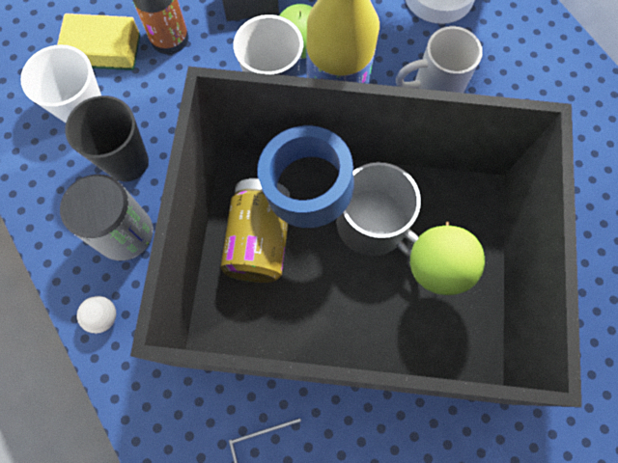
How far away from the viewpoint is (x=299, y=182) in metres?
0.716

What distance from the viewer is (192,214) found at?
24.29 inches

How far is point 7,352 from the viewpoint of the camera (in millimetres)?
1117

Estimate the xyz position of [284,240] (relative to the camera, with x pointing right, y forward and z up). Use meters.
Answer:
(-0.029, 0.647, -0.011)

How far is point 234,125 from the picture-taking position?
0.670 meters

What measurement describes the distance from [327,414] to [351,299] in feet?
0.451

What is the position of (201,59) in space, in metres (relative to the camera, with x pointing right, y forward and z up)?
(-0.152, 0.773, 0.243)

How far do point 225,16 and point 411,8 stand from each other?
270mm

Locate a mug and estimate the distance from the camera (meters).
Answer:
(448, 55), 0.745 meters

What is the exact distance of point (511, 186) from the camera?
69.0 cm

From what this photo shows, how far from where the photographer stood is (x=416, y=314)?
0.667 m

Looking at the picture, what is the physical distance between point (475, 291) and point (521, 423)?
0.160 metres

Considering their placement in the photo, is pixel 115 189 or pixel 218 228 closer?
pixel 115 189

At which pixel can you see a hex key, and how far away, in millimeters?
[258, 433], 626 millimeters

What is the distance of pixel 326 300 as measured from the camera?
0.671 meters

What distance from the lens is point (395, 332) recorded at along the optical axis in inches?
26.01

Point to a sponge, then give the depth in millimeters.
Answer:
(102, 40), 739 millimeters

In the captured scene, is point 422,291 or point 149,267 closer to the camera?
point 149,267

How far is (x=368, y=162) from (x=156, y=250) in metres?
0.324

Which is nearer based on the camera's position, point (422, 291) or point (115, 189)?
point (115, 189)
